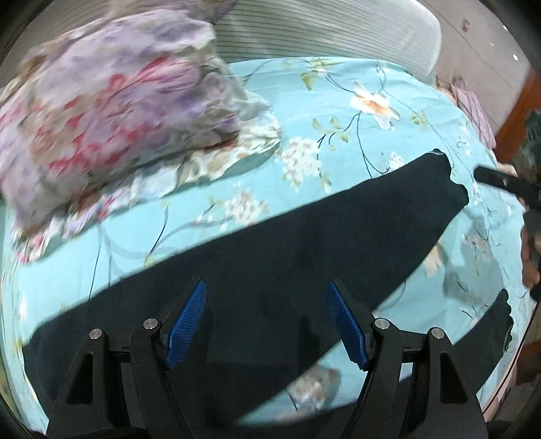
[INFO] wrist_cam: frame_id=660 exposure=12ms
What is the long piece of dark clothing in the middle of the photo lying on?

A light blue flowered sheet

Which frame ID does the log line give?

Frame ID 660

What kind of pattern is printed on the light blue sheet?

It has pale flowers on thin, dark, branching stems.

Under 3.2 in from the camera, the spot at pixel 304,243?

no

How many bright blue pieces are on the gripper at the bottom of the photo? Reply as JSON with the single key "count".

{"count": 2}

